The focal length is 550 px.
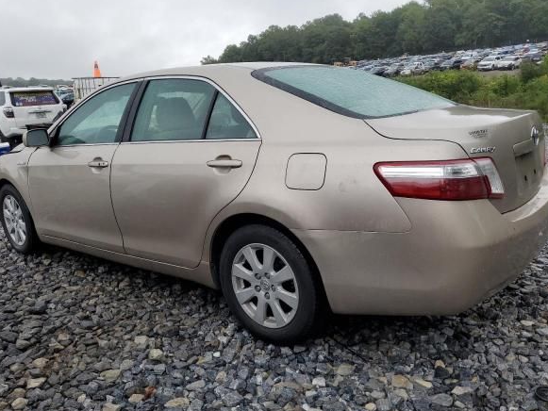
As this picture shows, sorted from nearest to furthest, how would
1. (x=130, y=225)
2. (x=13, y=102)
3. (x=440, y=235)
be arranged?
(x=440, y=235) < (x=130, y=225) < (x=13, y=102)

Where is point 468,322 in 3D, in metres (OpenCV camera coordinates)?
(1.13, 0.68, 3.22)

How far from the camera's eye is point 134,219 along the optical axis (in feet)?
11.6

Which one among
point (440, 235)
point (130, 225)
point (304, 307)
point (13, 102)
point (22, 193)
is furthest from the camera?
point (13, 102)

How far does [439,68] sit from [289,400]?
60869mm

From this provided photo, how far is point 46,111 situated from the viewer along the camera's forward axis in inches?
571

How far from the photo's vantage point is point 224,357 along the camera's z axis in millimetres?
3014

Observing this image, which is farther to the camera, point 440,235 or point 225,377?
point 225,377

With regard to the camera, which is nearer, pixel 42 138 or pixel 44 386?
pixel 44 386

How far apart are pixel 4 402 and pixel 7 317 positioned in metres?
1.07

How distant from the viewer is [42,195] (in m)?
4.31

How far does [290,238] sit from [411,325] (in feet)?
3.24

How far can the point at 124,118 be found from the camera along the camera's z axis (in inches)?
146

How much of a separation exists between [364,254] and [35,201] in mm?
2993

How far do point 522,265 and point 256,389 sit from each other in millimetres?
1457

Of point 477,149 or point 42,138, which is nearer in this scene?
point 477,149

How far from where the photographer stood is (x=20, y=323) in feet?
11.6

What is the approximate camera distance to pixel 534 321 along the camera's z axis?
321 cm

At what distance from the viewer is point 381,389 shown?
265cm

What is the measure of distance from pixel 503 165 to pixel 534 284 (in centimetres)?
148

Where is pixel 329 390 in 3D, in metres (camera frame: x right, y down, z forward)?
(0.27, 0.89, 2.66)

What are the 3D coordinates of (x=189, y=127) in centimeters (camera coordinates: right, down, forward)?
(-52, -47, 334)

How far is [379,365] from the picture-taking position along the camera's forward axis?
9.38 feet
